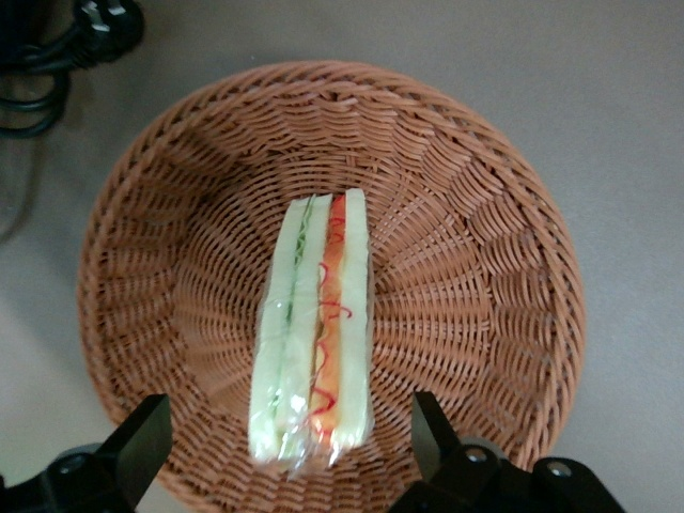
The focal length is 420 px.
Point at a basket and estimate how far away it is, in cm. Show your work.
Position in the image: (481, 309)
Opposite edges: (78, 286), (580, 286)
Size in the image = 580 - 78 = 502 px
True size ≈ 28.8 cm
Depth = focal length · true size / size in the image = 420 · 28.8 / 502 = 24.1 cm
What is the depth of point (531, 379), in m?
0.23
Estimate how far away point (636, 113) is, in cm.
23.9
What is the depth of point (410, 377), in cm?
27.2
